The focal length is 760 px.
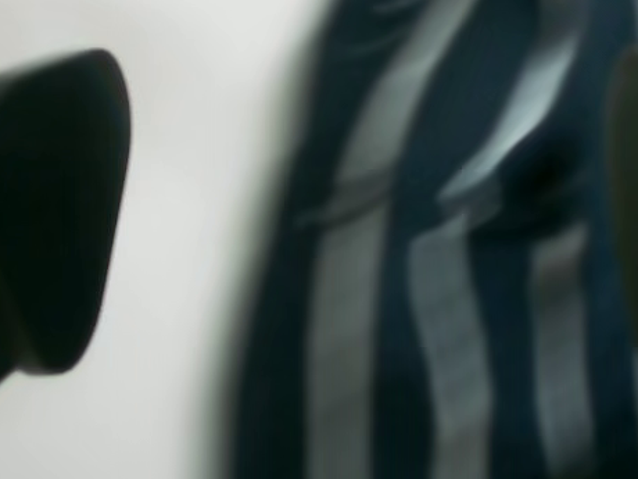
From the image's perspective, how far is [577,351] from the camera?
17.6 cm

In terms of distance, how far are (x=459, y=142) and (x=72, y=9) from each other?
95mm

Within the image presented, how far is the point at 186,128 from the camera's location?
0.576ft

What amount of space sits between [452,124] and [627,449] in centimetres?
8.5

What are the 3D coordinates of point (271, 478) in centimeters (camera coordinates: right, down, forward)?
(-1.0, 5.2, 17.7)

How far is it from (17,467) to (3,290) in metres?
0.107

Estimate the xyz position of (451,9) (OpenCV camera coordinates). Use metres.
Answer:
(0.032, -0.055, 0.173)

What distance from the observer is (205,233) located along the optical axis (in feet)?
0.578

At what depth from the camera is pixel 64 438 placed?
0.578 feet

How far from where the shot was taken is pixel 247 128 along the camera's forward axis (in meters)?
0.176

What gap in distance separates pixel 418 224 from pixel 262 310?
0.041 metres

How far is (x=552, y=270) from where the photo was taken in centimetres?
17.5

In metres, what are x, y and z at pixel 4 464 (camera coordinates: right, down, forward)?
(-0.067, 0.047, 0.176)

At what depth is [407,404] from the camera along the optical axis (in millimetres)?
177

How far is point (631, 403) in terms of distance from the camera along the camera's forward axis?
175 mm

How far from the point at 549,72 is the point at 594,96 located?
12mm

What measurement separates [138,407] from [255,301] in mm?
34

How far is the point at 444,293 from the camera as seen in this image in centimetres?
17.6
